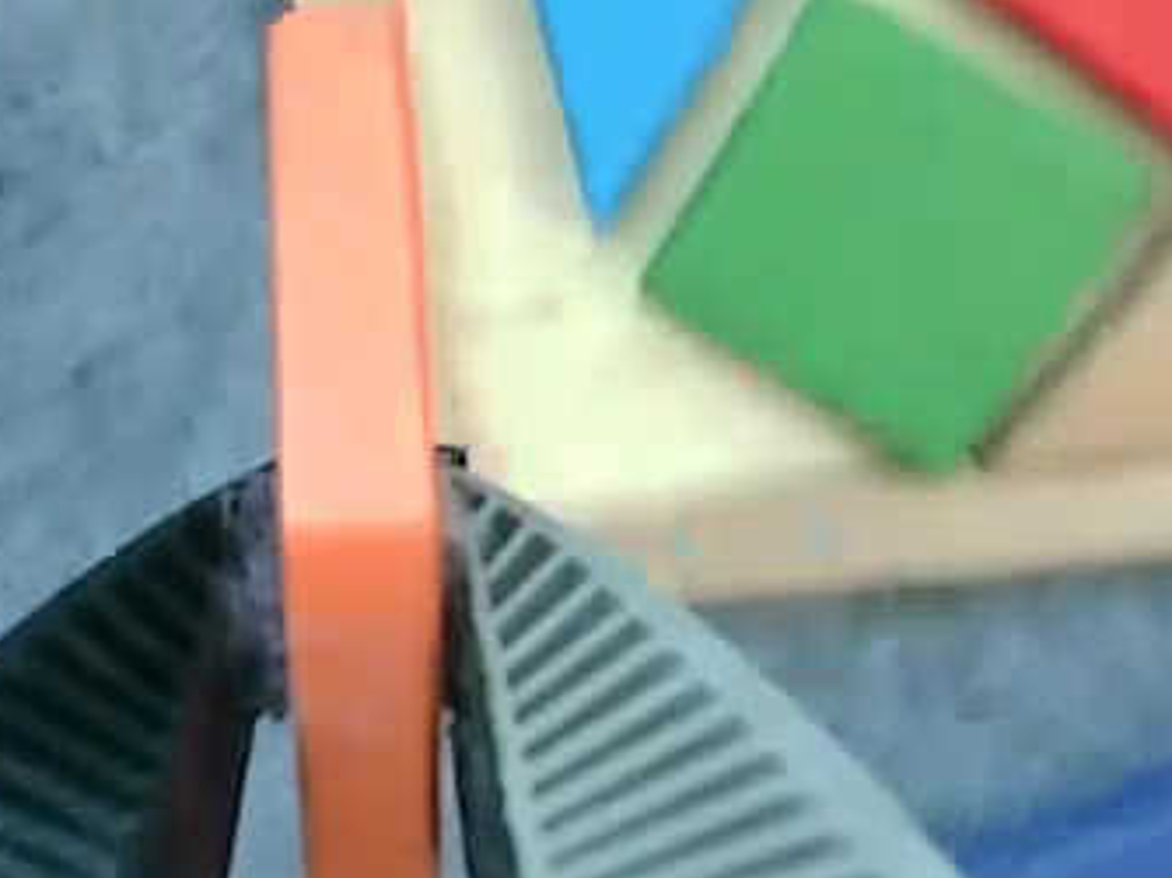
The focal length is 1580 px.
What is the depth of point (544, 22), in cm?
15.8
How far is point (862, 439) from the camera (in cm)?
16.4
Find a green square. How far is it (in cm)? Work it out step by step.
Position in the image: (897, 232)
Edge pixels: (735, 128), (1064, 328)
Apparent span = √((1064 - 735)² + (328 - 128)²) = 385 px
Actual span ≈ 3.7 cm
Distance = focal length · actual span / apparent span = 1580 · 3.7 / 385 = 15.2 cm
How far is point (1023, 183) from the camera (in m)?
0.151
